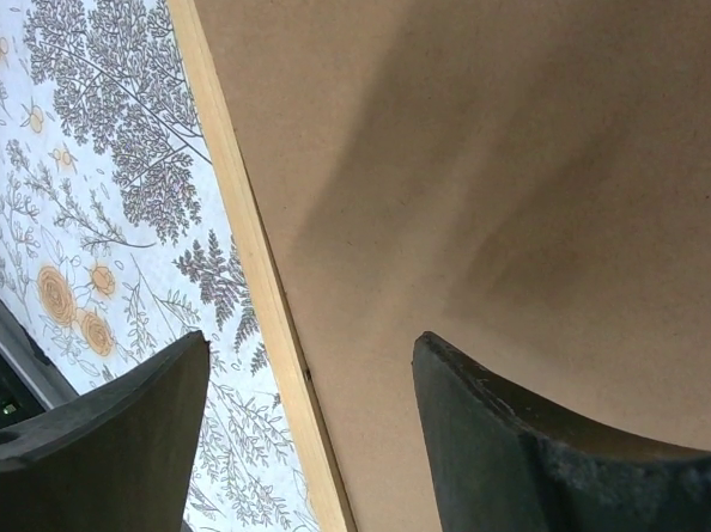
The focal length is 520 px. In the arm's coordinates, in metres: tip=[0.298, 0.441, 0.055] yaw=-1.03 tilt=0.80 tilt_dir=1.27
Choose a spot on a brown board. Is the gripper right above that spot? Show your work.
Brown board: pixel (528, 150)
Where the gripper would land: (370, 304)
Offset right in the image ≈ 0.045 m
Offset up in the image ≈ 0.053 m
Image right, in the arm's axes = (cos(yaw), sin(yaw)) = (cos(-1.03), sin(-1.03)) = (0.515, -0.857)
Image up, in the arm's axes = (-sin(yaw), cos(yaw)) = (0.857, 0.515)
Move = offset right * image right + offset up * image up = 0.045 * (0.515, -0.857) + 0.053 * (0.857, 0.515) = (0.069, -0.011) m
New position = tip + move = (0.298, 0.441) + (0.069, -0.011) = (0.367, 0.430) m
Length of the move = sqrt(0.069^2 + (-0.011)^2) = 0.070 m
Lined up (within 0.02 m)? 0.070 >= 0.02, so no
